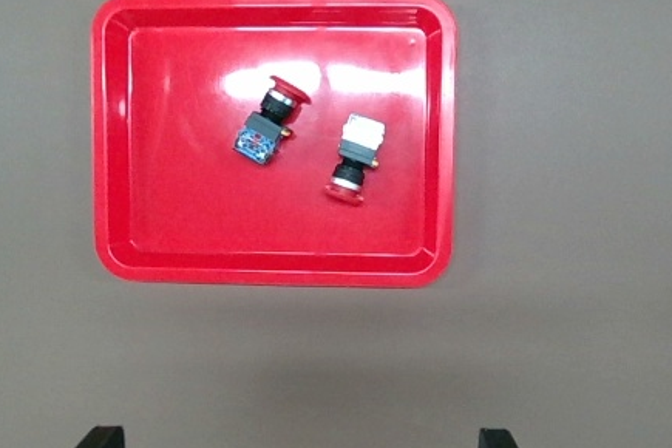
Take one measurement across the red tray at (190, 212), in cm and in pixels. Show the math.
Real size ≈ 33.0 cm
Opposite edges: (93, 139), (453, 139)
Size in the image = 453 − 93 = 360 px
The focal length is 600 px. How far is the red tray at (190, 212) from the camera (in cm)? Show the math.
Depth = focal length × real size ÷ size in the image = 600 × 33.0 ÷ 360 = 55.0 cm
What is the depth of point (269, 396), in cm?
58.9
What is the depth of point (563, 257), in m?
0.56
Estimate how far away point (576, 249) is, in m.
0.56
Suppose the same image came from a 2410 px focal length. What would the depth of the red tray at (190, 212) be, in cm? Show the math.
Depth = focal length × real size ÷ size in the image = 2410 × 33.0 ÷ 360 = 220.9 cm
